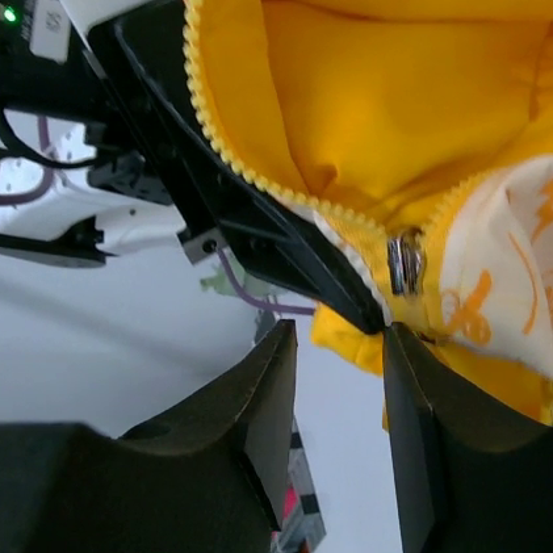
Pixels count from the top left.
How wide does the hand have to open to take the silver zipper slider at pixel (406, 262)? 10 mm
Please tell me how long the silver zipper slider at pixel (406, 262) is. 17 mm
